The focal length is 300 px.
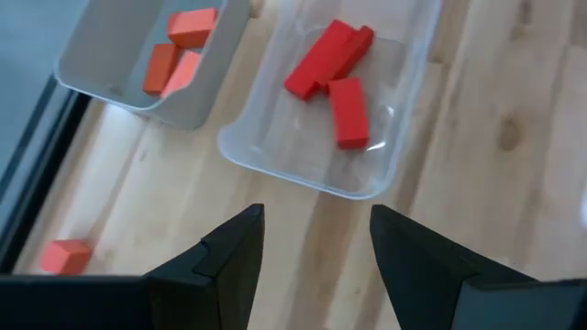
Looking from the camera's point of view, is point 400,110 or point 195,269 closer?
point 195,269

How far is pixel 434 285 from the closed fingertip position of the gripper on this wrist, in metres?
0.047

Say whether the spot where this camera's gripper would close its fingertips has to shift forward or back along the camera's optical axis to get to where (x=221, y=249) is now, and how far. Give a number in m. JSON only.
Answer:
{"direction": "back", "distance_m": 0.039}

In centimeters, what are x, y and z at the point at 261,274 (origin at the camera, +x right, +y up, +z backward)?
(-3.4, -10.6, -29.5)

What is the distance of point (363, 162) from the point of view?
298 millimetres

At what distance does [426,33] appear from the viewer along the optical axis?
313 millimetres

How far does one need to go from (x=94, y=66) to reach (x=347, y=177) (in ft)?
0.997

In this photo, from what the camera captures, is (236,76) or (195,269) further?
(236,76)

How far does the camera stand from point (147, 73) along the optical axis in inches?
13.79

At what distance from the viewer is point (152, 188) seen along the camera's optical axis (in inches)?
13.28

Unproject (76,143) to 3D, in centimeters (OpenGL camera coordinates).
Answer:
(-27.7, 3.1, -37.1)

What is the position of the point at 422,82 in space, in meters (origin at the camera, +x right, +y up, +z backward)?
(0.130, 0.088, -0.303)

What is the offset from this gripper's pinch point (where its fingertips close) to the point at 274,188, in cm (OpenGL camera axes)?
(-3.2, -0.2, -20.1)

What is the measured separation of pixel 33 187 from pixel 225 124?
247 millimetres

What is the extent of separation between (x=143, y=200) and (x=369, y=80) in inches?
11.17

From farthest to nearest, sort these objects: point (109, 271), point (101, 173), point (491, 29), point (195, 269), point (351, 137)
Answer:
point (101, 173)
point (109, 271)
point (491, 29)
point (351, 137)
point (195, 269)

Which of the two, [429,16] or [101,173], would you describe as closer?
[429,16]

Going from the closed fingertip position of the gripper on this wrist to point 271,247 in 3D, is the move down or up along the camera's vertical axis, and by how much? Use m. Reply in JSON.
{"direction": "down", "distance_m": 0.061}

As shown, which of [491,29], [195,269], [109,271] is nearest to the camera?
[195,269]

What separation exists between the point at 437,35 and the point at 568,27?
0.384 feet

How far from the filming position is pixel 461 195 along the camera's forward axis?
27.4cm

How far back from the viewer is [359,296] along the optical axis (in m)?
0.274

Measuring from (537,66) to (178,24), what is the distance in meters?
0.379

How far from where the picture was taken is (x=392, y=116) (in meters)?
0.301

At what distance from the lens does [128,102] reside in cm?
36.4

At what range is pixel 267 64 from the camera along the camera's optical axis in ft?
1.115

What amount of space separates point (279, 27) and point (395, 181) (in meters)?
0.220
